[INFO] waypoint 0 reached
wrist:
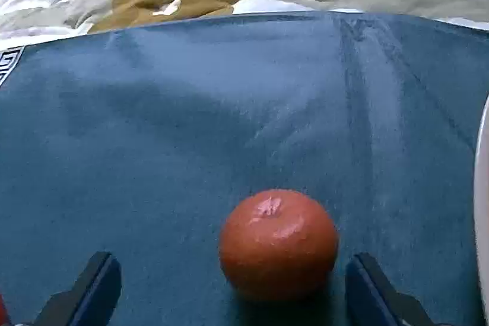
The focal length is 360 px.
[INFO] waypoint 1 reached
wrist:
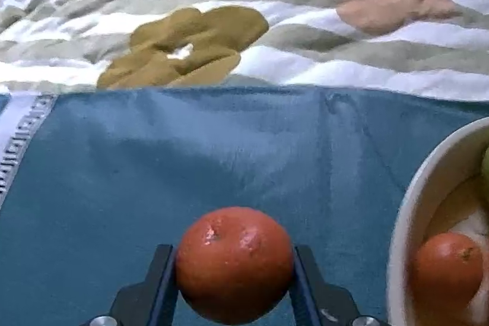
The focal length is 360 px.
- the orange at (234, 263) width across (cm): 3.4
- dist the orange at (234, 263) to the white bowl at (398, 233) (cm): 8.7
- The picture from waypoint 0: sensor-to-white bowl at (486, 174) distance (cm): 9.3
